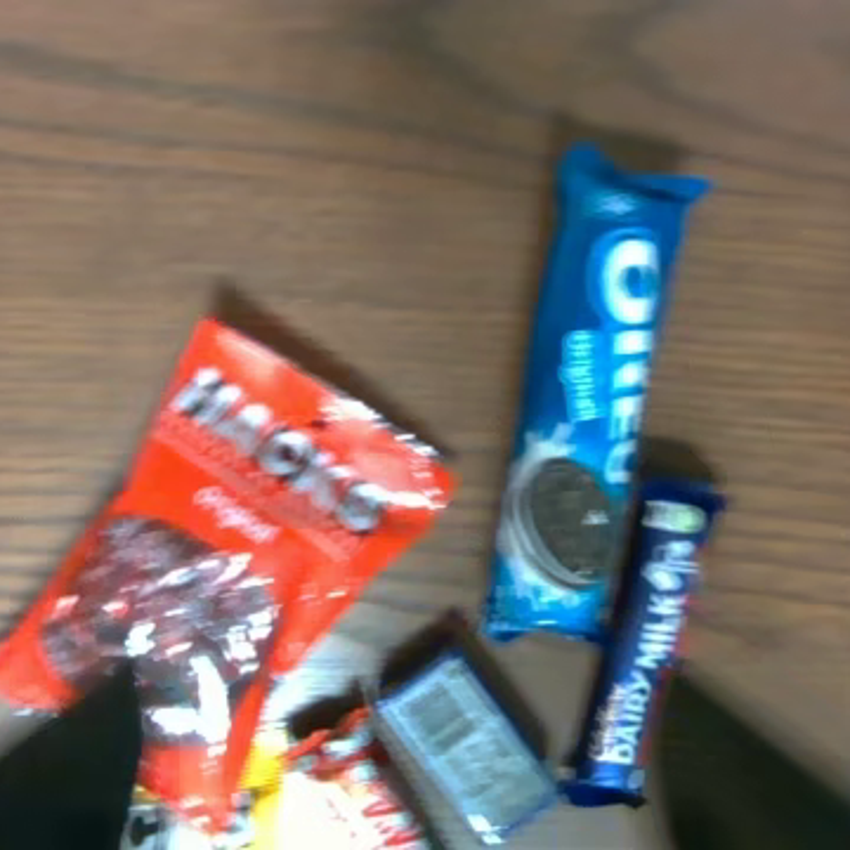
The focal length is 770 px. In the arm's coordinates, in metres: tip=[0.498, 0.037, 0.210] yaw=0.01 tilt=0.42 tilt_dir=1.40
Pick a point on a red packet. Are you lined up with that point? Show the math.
Red packet: at (284, 492)
Going straight down, the gripper lands at: (347, 490)
Error right in the image ≈ -0.024 m
Error up in the image ≈ -0.001 m
Image right, in the arm's axes = (cos(yaw), sin(yaw)) = (cos(0.01), sin(0.01)) = (1.000, 0.010)
Image up, in the arm's axes = (-sin(yaw), cos(yaw)) = (-0.010, 1.000)
Move = error right * image right + error up * image up = -0.024 * (1.000, 0.010) + (-0.001) * (-0.010, 1.000) = (-0.024, -0.001) m
Goal = tip + move = (0.498, 0.037) + (-0.024, -0.001) = (0.474, 0.036) m
Distance to move = sqrt((-0.024)^2 + (-0.001)^2) = 0.024 m
Lined up (within 0.02 m)? 0.024 >= 0.02, so no
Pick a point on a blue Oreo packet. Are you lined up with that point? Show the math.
Blue Oreo packet: at (619, 216)
Going straight down, the gripper lands at: (347, 490)
Error right in the image ≈ 0.094 m
Error up in the image ≈ 0.100 m
Image right, in the arm's axes = (cos(yaw), sin(yaw)) = (cos(0.01), sin(0.01)) = (1.000, 0.010)
Image up, in the arm's axes = (-sin(yaw), cos(yaw)) = (-0.010, 1.000)
Move = error right * image right + error up * image up = 0.094 * (1.000, 0.010) + 0.100 * (-0.010, 1.000) = (0.093, 0.101) m
Goal = tip + move = (0.498, 0.037) + (0.093, 0.101) = (0.591, 0.138) m
Distance to move = sqrt(0.093^2 + 0.101^2) = 0.137 m
Lined up (within 0.02 m)? 0.137 >= 0.02, so no
